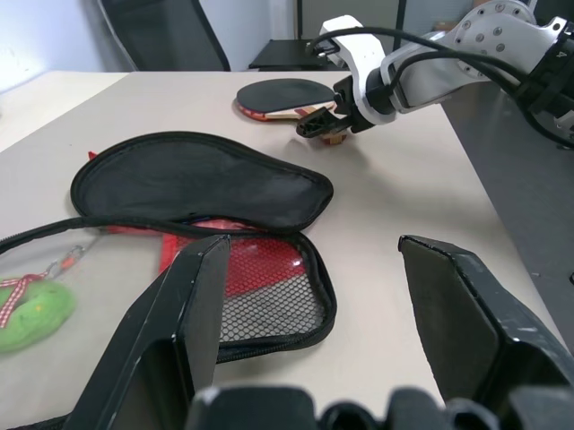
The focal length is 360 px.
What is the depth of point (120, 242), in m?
0.305
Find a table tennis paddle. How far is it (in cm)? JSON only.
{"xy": [273, 98], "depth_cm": 54.3}
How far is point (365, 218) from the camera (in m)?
0.320
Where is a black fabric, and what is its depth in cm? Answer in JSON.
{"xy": [174, 175], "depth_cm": 38.1}
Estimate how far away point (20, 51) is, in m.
0.700
